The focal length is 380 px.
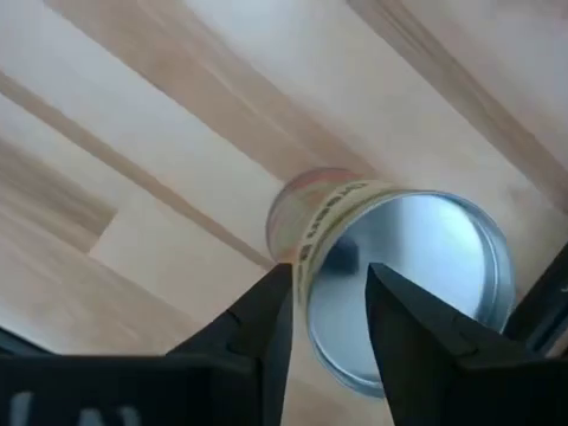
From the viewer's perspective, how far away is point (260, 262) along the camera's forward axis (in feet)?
0.70

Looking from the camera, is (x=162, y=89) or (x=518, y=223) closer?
(x=162, y=89)

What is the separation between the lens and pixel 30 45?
17.6 cm

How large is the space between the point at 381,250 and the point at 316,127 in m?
0.11

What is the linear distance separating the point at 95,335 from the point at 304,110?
6.44 inches

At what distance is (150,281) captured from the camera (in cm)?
20.5

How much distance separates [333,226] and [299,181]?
9.7cm

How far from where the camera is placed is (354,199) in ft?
0.38

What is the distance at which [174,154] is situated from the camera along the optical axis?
19.6 centimetres

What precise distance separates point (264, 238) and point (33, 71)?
136 millimetres

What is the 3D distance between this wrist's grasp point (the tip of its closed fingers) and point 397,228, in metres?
0.03

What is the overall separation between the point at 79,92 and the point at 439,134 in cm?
19.1

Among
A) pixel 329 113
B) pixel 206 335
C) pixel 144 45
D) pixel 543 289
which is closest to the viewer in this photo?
pixel 206 335

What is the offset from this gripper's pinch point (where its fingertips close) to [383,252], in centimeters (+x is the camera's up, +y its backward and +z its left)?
(0.7, -0.6, -1.7)

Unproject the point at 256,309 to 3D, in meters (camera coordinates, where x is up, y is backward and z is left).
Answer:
(-0.019, -0.075, 0.005)

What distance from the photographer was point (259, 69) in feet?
0.64

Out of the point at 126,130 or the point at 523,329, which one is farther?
the point at 523,329

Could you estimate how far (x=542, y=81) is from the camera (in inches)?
8.93

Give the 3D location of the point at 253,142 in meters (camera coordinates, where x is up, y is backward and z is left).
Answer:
(0.037, -0.202, 0.016)

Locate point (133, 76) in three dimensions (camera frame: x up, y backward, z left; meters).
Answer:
(0.066, -0.186, 0.073)

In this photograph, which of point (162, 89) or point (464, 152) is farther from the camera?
point (464, 152)

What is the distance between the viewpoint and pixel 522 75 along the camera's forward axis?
0.22 metres

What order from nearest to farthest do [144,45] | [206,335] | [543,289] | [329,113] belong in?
1. [206,335]
2. [144,45]
3. [329,113]
4. [543,289]

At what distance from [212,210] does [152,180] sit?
0.03 meters

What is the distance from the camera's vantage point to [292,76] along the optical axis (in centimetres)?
20.0

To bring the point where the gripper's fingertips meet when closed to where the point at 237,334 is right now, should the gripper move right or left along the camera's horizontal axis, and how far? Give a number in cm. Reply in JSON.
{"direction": "left", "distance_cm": 2.1}

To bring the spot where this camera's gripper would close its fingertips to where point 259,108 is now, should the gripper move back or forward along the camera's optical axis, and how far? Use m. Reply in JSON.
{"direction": "forward", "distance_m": 0.091}
